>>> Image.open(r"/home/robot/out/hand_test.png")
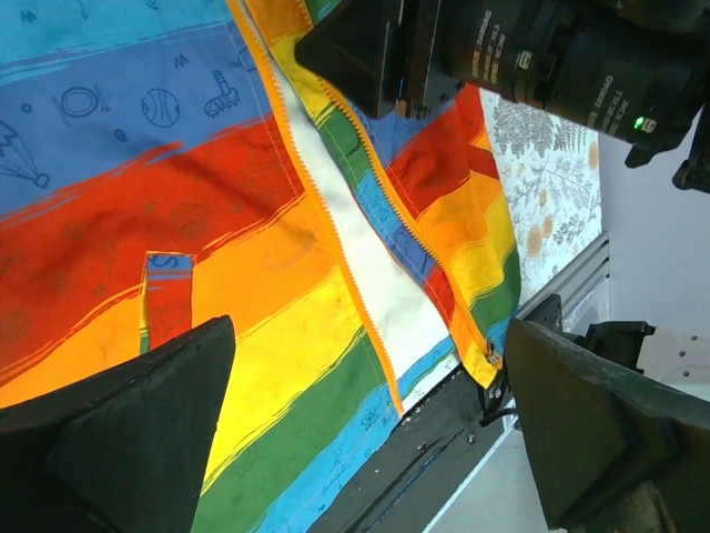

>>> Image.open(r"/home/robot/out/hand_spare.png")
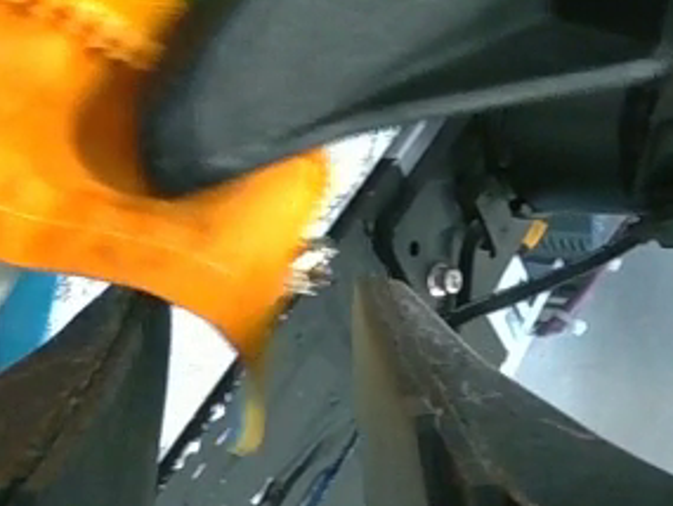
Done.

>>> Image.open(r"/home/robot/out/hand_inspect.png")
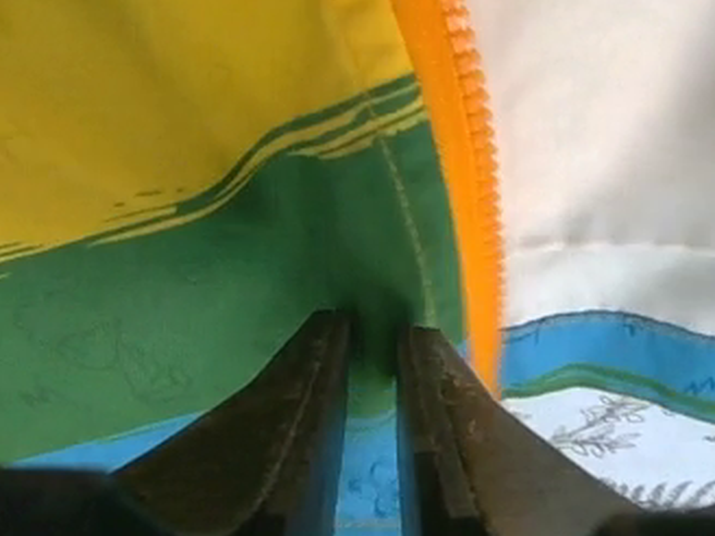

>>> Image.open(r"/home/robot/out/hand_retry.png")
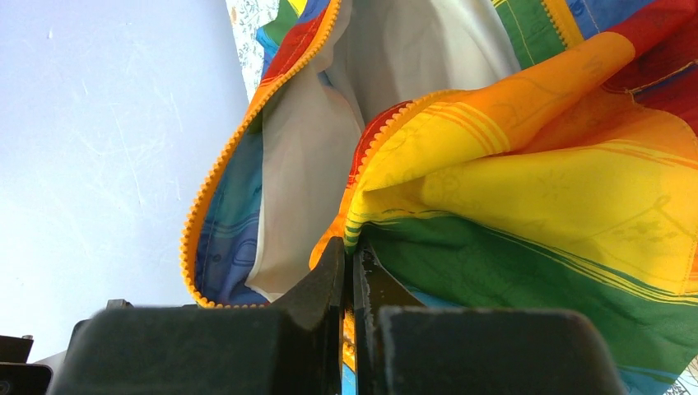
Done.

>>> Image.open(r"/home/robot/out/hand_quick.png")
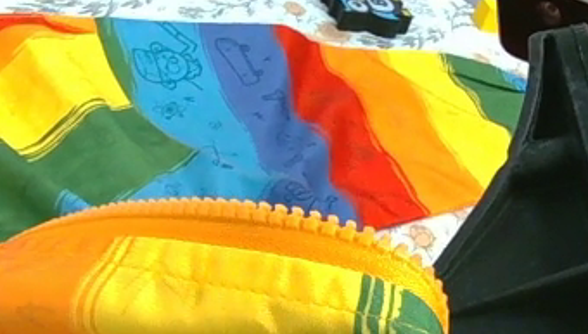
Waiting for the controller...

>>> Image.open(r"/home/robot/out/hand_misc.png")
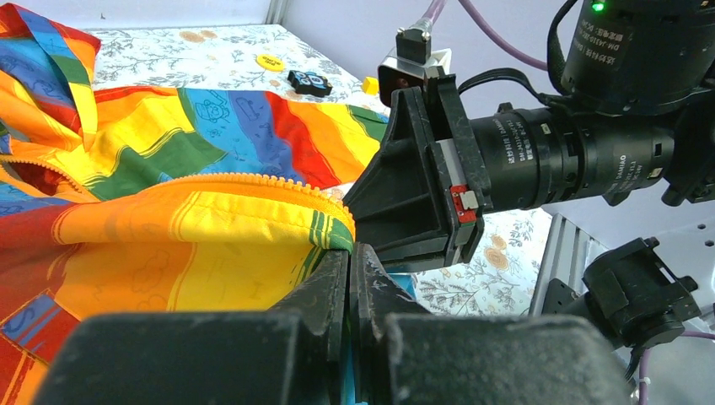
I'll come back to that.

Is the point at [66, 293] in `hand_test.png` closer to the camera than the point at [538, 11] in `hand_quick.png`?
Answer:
yes
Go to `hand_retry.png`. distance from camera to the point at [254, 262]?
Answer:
0.16 m
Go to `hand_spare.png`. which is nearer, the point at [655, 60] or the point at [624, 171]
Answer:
the point at [655, 60]
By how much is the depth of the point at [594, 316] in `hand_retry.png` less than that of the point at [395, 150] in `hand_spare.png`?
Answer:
0.24 m
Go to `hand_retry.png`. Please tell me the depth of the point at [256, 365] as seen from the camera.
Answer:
0.03 m
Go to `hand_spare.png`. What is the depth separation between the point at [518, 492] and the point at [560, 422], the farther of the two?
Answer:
0.02 m
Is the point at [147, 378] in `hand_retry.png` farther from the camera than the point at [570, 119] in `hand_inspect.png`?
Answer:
no
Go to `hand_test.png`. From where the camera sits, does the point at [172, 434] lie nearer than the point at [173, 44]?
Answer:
yes
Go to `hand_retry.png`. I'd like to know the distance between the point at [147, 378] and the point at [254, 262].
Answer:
0.13 m
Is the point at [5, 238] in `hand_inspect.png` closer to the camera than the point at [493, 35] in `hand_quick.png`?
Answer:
yes
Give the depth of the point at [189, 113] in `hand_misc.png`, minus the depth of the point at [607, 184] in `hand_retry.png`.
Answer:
0.31 m
